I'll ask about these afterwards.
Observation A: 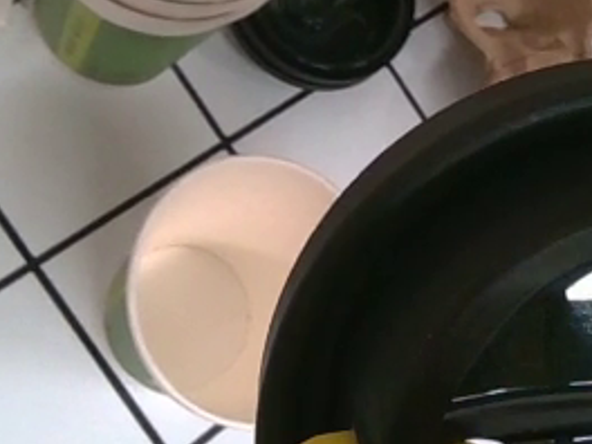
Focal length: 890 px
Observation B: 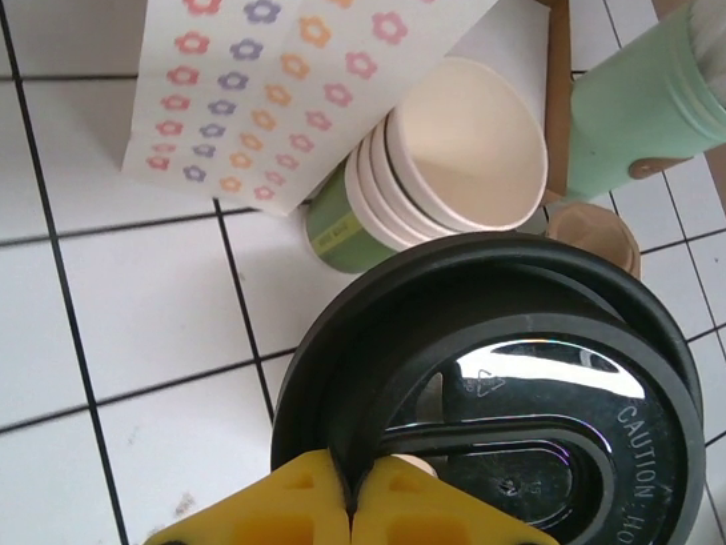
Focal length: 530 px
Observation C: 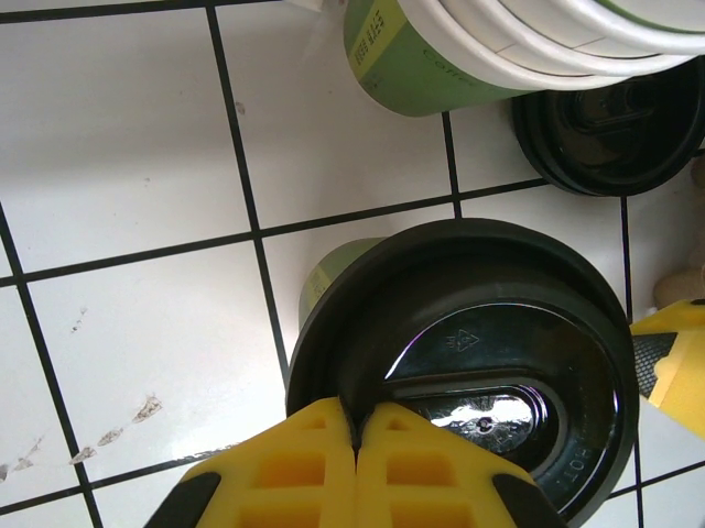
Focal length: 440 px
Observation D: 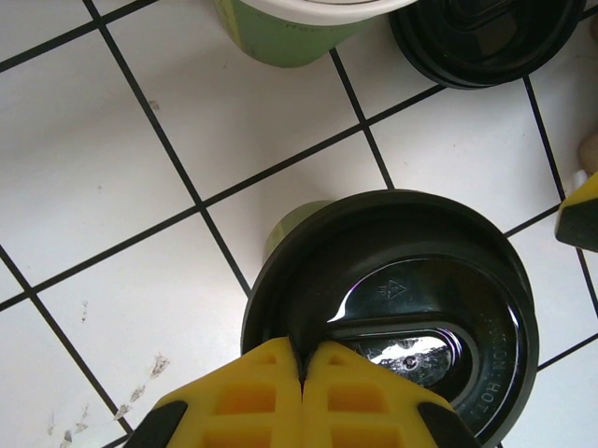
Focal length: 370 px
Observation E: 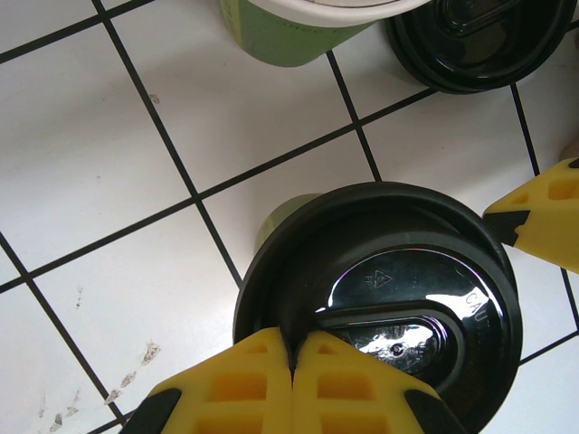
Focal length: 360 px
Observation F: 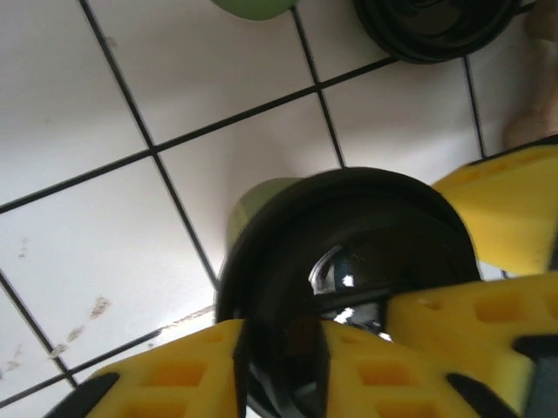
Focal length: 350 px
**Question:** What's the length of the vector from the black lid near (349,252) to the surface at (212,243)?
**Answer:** 4.9 inches.

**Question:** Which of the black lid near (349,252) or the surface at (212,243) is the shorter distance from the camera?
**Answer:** The black lid near (349,252).

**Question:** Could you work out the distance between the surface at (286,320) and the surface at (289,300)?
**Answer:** 0.2 inches.

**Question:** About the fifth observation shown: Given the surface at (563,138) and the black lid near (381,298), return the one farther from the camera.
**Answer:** The surface at (563,138).

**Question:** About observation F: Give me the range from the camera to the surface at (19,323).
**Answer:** 7.4 inches.

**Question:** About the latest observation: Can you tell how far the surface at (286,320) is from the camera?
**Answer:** 3.5 inches.

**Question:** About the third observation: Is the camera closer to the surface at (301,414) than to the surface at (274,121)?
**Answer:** Yes.

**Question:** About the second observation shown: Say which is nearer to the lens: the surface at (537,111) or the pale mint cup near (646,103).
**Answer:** The pale mint cup near (646,103).

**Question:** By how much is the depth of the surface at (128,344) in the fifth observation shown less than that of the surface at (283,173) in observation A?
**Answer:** 3.8 inches.

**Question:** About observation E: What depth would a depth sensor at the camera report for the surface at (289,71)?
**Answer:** 7.6 inches.

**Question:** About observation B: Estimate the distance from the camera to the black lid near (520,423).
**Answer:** 3.7 inches.

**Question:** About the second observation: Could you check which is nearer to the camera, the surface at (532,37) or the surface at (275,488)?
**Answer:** The surface at (275,488).

